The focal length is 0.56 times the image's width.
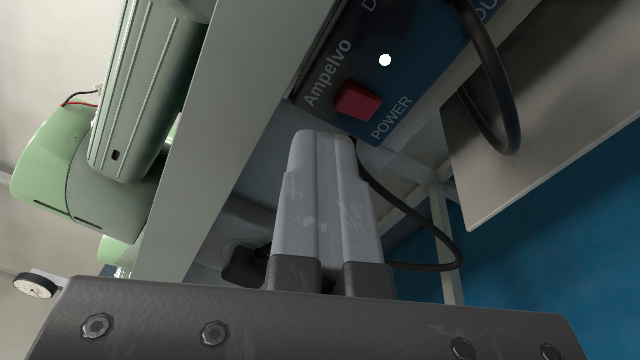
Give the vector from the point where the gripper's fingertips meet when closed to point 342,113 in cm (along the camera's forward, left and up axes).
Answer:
(6.0, -1.4, 3.3)

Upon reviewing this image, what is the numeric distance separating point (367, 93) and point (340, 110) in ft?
0.051

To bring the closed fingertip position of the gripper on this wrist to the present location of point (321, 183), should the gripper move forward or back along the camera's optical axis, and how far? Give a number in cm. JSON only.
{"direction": "back", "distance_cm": 3.1}

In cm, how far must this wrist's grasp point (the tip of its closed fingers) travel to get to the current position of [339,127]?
7.3

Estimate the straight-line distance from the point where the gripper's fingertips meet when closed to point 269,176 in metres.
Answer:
0.144

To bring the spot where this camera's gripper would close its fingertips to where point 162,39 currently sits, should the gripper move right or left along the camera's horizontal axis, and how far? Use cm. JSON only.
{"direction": "left", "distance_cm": 4.8}

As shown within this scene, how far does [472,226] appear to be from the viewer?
7.04 inches

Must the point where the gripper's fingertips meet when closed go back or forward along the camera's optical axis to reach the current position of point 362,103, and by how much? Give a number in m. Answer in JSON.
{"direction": "forward", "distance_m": 0.048}

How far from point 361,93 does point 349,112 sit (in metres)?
0.012

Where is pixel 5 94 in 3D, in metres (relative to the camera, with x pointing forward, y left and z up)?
(1.125, 0.974, 0.265)

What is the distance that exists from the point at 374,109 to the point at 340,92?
20mm

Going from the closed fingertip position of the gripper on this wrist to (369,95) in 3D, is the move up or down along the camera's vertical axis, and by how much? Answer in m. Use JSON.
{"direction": "up", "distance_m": 0.039}

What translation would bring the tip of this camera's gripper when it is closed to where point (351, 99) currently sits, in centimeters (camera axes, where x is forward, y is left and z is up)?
(4.5, -1.7, 3.7)

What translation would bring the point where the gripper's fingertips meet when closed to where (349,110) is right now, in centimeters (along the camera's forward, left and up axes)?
(5.1, -1.7, 3.2)

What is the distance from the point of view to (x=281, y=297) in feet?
0.215

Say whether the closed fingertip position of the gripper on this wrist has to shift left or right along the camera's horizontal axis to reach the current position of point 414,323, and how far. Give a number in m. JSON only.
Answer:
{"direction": "right", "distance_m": 0.019}

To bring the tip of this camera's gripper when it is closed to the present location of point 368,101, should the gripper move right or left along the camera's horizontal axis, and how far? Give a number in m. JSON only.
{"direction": "right", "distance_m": 0.026}

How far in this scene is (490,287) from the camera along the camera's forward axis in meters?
0.924

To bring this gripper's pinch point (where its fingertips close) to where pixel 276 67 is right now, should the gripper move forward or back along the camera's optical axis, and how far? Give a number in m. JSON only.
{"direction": "back", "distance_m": 0.022}

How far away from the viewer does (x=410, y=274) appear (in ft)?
4.105
